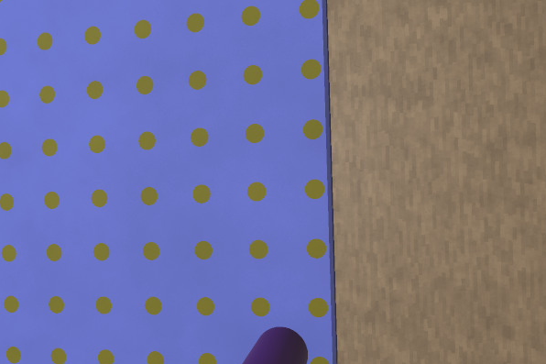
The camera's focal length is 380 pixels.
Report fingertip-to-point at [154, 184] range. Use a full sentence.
From the end effector fingertips to the point at [154, 184] it is 14.2 centimeters.
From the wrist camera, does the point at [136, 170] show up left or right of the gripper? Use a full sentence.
With respect to the fingers, the point at [136, 170] is located on the left.
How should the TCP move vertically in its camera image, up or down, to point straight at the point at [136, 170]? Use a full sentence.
In image space, the end effector points at the point at [136, 170] after moving up.
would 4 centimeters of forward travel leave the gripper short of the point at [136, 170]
yep
